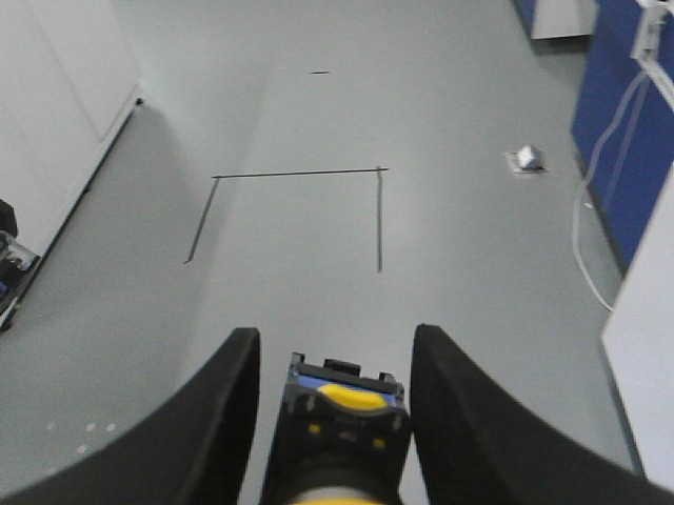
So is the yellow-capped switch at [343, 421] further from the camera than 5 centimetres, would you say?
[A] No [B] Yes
[B] Yes
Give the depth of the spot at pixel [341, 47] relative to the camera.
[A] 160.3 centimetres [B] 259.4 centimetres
[B] 259.4 centimetres
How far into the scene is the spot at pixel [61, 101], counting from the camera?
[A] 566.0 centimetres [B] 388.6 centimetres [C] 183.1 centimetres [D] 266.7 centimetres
[C] 183.1 centimetres
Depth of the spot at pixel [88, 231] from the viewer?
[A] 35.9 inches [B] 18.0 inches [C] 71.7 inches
[C] 71.7 inches
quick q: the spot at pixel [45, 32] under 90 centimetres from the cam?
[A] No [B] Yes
[A] No
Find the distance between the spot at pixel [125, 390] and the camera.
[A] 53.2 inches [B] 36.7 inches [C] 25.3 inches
[A] 53.2 inches
